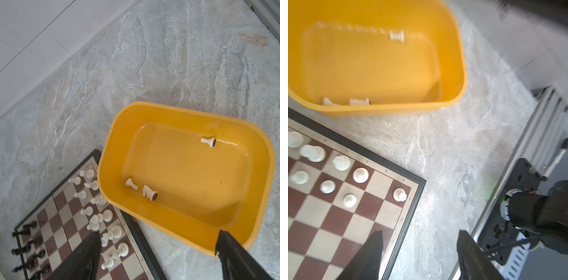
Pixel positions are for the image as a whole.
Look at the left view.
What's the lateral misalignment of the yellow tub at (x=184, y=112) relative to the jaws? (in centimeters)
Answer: right by 4.3 cm
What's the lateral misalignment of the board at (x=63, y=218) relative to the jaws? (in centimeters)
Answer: left by 20.2 cm
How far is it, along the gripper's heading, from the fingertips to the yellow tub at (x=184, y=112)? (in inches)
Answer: 6.9 in
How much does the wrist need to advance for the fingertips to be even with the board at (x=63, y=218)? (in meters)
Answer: 0.185 m
